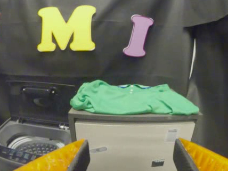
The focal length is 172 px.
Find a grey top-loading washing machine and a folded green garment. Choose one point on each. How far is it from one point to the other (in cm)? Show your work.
Grey top-loading washing machine: at (17, 145), depth ≈ 57.6 cm
Folded green garment: at (132, 98), depth ≈ 55.3 cm
Offset in the image plane ≈ 59.1 cm
Depth offset = 57.6 − 55.3 = 2.3 cm
Total distance = √(offset in the image plane² + depth offset²) = √(59.1² + 2.3²) = 59.1 cm
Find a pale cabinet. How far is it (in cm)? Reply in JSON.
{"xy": [130, 169], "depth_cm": 46.1}
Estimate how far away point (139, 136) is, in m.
0.444
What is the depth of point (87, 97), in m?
0.511
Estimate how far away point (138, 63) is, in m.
1.063
